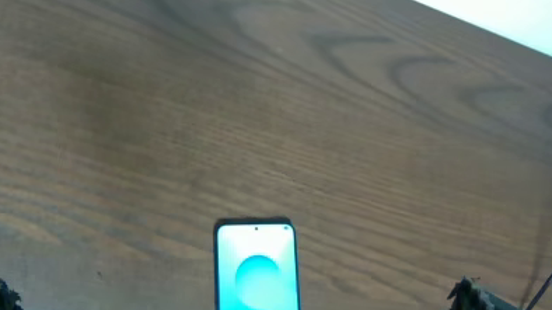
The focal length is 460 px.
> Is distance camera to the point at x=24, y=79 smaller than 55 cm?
yes
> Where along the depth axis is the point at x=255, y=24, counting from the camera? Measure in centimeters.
approx. 46 cm
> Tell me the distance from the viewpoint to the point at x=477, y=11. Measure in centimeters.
approx. 58 cm
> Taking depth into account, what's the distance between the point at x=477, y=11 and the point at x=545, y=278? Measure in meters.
approx. 0.32 m
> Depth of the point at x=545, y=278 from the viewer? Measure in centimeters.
approx. 54 cm
